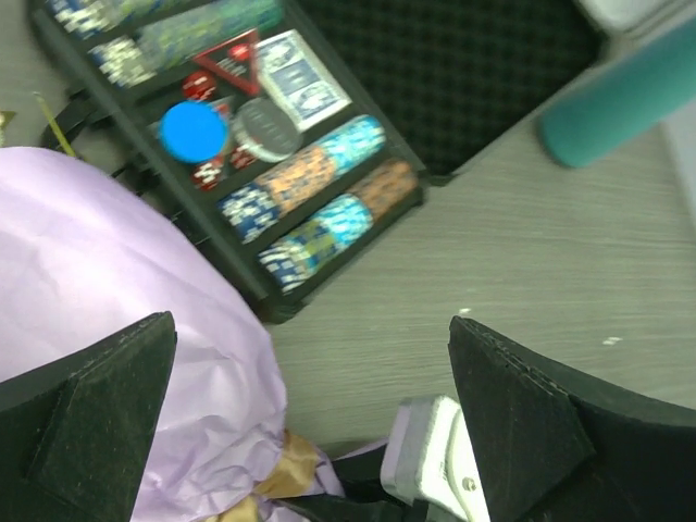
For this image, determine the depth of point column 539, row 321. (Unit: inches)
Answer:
Point column 539, row 321 sits about 22.2 inches away.
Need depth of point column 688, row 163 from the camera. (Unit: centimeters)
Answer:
Looks like 82.4 centimeters.
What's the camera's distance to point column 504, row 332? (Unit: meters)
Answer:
Point column 504, row 332 sits about 0.533 meters away.
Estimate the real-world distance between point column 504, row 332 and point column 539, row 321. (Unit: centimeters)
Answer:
Close to 6.1 centimeters.
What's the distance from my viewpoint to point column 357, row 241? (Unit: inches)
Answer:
16.4 inches.
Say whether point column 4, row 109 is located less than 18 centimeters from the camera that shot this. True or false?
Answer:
false
